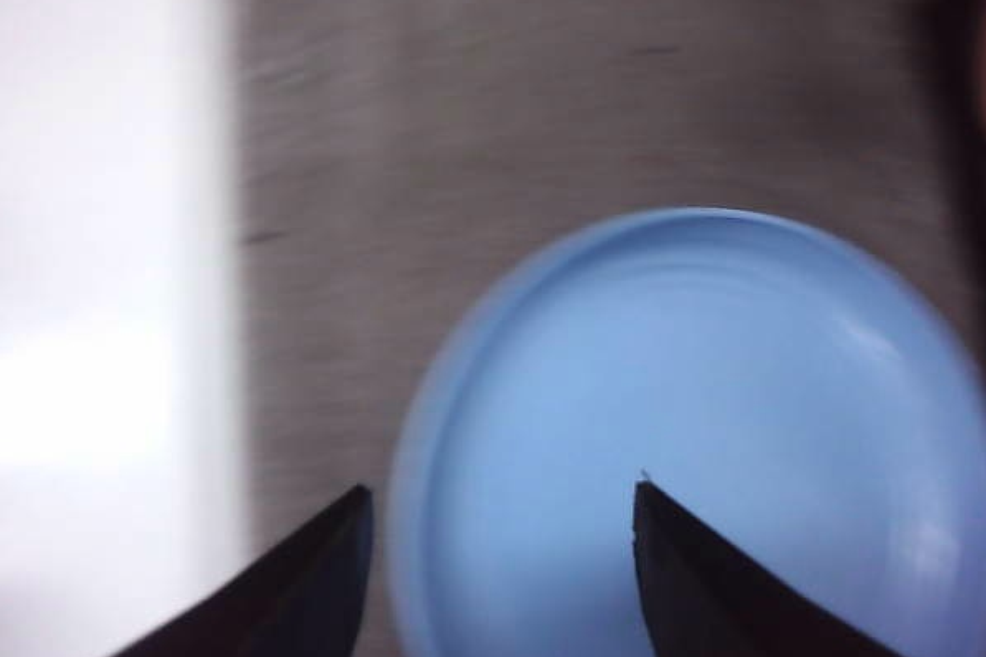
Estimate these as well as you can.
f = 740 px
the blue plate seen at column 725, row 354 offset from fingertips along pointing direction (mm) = 133
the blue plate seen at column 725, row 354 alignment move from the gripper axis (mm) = right by 77; down by 28
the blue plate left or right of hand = right
